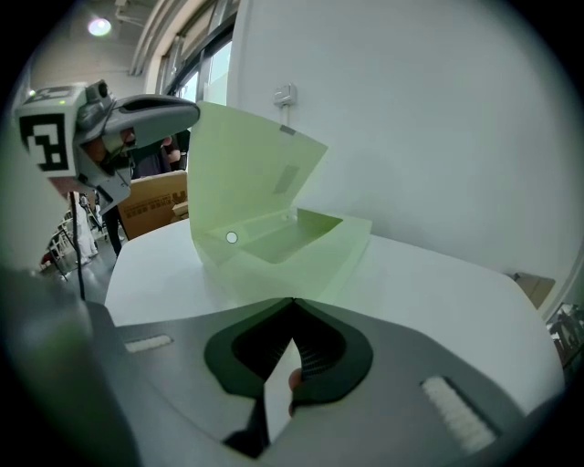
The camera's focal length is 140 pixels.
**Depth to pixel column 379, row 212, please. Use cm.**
Close to 42.2 cm.

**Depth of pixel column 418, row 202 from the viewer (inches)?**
The camera is 13.6 in from pixel column 418, row 202.

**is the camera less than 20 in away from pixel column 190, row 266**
Yes

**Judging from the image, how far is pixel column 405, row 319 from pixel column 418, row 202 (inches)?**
They're about 14.7 in apart.

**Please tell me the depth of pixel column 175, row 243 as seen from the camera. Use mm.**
Estimated at 340 mm.

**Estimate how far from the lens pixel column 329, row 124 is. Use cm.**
Depth: 40.3 cm.

